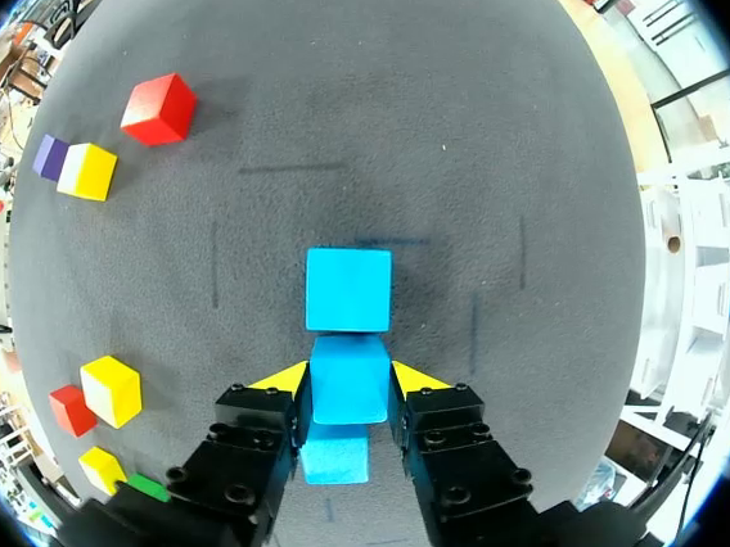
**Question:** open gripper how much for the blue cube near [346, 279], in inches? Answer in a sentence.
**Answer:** The estimated width of the blue cube near [346, 279] is 1.2 in.

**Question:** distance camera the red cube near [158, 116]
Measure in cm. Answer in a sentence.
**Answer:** Relative to the camera, the red cube near [158, 116] sits at a depth of 8.9 cm.

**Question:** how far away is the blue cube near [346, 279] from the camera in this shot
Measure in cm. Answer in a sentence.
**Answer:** From where the picture was taken, the blue cube near [346, 279] is about 9.6 cm away.

